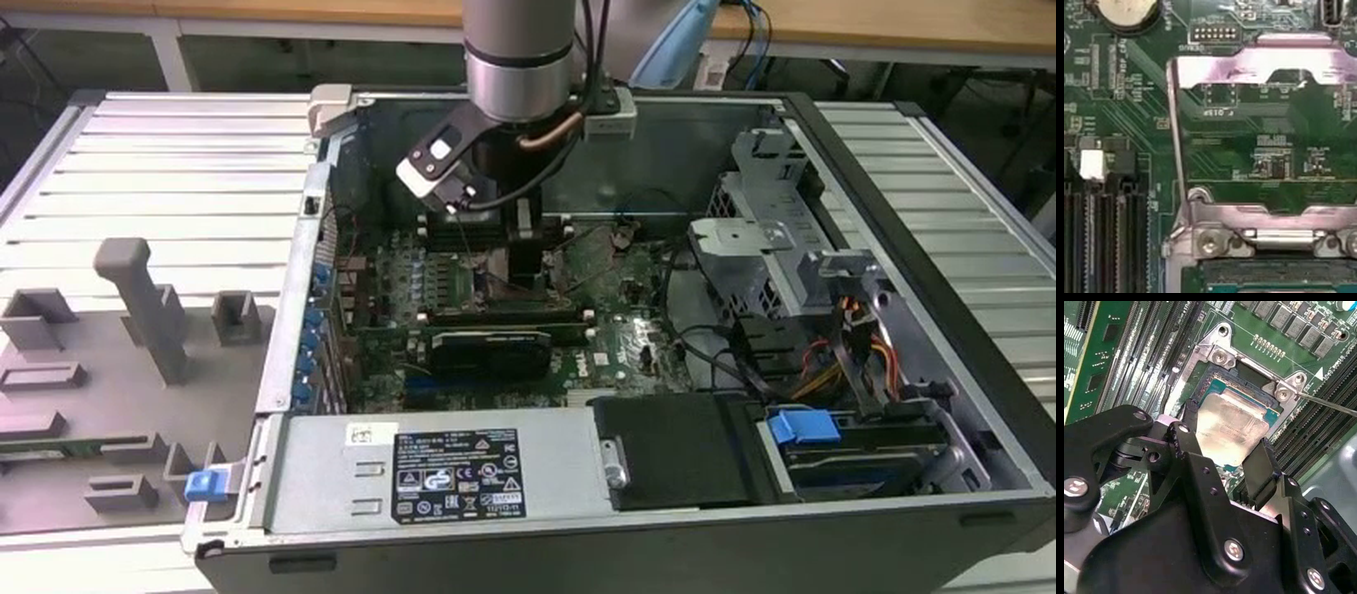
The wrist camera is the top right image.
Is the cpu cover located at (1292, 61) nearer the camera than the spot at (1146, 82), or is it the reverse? the cpu cover located at (1292, 61)
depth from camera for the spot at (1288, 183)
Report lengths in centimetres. 18 centimetres
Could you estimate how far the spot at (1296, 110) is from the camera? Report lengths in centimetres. 18 centimetres
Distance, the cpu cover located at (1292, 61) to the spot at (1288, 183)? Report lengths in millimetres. 56 millimetres
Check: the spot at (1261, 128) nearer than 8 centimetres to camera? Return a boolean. false
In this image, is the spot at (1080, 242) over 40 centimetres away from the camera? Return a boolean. false
